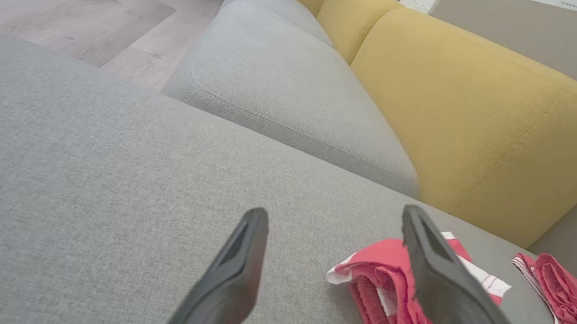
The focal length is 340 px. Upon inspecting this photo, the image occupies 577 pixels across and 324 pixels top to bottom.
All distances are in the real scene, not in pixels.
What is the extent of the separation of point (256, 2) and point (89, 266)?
160.4 cm

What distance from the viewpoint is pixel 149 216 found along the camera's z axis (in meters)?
0.260

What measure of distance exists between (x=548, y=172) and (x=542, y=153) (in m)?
0.053

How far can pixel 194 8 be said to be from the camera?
252.9 cm

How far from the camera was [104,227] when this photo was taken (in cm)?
23.8

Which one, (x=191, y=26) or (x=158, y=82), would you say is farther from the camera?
(x=191, y=26)

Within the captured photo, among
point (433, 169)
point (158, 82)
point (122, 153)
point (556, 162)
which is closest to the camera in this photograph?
point (122, 153)

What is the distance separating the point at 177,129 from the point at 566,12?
1223mm

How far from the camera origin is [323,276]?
280mm

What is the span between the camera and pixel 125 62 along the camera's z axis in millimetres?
1347

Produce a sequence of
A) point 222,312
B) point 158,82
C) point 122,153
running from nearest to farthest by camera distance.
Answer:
point 222,312 → point 122,153 → point 158,82

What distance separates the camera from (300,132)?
656mm

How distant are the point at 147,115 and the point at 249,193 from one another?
14.5cm

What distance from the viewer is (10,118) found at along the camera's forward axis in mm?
293

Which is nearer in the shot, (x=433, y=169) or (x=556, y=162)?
(x=556, y=162)

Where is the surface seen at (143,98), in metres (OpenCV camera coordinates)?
(-0.165, -0.072, 0.424)

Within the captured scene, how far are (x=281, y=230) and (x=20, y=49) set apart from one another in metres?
0.347

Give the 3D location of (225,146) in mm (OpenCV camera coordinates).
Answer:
(-69, -17, 398)

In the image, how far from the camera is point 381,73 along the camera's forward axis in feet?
4.232

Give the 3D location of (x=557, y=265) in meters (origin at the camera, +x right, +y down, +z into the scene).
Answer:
(0.385, 0.147, 0.433)

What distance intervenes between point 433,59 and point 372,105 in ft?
0.746

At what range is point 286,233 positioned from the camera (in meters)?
0.305

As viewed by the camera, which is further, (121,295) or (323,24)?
(323,24)
